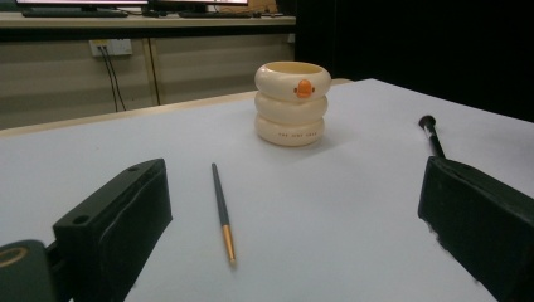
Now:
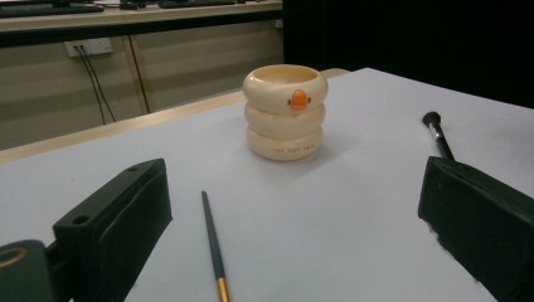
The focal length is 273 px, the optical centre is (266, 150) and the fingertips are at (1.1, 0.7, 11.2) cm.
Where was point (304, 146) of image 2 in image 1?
[306, 133]
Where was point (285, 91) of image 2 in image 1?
[292, 80]
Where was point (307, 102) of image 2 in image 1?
[312, 91]
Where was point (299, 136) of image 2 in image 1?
[302, 123]
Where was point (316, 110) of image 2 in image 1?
[319, 101]
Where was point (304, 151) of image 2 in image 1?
[306, 138]
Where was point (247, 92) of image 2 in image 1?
[259, 82]
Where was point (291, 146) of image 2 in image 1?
[295, 132]
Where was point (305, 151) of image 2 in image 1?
[307, 138]
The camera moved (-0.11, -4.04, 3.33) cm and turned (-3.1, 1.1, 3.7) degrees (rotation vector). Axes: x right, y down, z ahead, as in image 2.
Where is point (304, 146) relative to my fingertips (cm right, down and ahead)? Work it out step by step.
Same point in image 1: (306, 133)
Lens distortion: small
Corrected for the turn = (306, 133) rotated by (3.1, -1.1, -3.7) degrees = (299, 116)
Parallax in y = 116 - 146 = -30 px
Pixels from centre = 116 - 150 = -34 px
Depth = (focal length * move down - pixels from centre * move ahead) / parallax = (273 * (-4.04) - (-34) * 3.33) / (-30) = (-1102.92 - (-113.22)) / (-30) = -989.7 / (-30) = 33.0 cm
Right of the camera = (x - centre x) * depth / focal length = (304 - 266) * 33.0 / 273 = 4.6 cm
Down from the camera = (y - centre y) * depth / focal length = (146 - 150) * 33.0 / 273 = -0.5 cm
Offset = (right, down, depth) - fingertips = (4.6, -0.5, 33.0) - (1.1, 0.7, 11.2) = (3.5, -1.2, 21.8) cm
Between the fingers? no
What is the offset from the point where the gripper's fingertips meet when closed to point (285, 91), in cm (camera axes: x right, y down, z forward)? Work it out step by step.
Same point in image 1: (292, 80)
Lens distortion: small
Corrected for the turn = (292, 80) rotated by (3.1, -1.1, -3.7) degrees = (282, 63)
Parallax in y = 63 - 91 = -28 px
Pixels from centre = 63 - 150 = -87 px
Depth = (focal length * move down - pixels from centre * move ahead) / parallax = (273 * (-4.04) - (-87) * 3.33) / (-28) = (-1102.92 - (-289.71)) / (-28) = -813.21 / (-28) = 29.0 cm
Right of the camera = (x - centre x) * depth / focal length = (285 - 266) * 29.0 / 273 = 2.0 cm
Down from the camera = (y - centre y) * depth / focal length = (91 - 150) * 29.0 / 273 = -6.3 cm
Offset = (right, down, depth) - fingertips = (2.0, -6.3, 29.0) - (1.1, 0.7, 11.2) = (0.9, -7.0, 17.8) cm
Between the fingers? no
